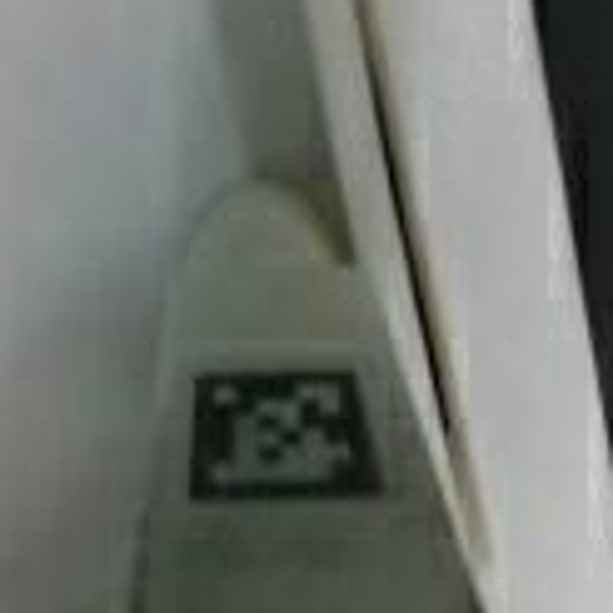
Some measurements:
I need to know which is nearer the camera, point <181, 590> or point <346, 147>.
=> Point <181, 590>.
State how much farther from the camera point <57, 605> is than point <540, 346>. Report lengths in millimeters. A rough figure will do.
=> About 28 millimetres.
Next: point <47, 22> or point <361, 286>, which is closer to the camera?
=> Point <361, 286>.
how far is it point <346, 147> to point <47, 22>
Report lengths in millimeters. A rough figure will do.
=> About 57 millimetres.
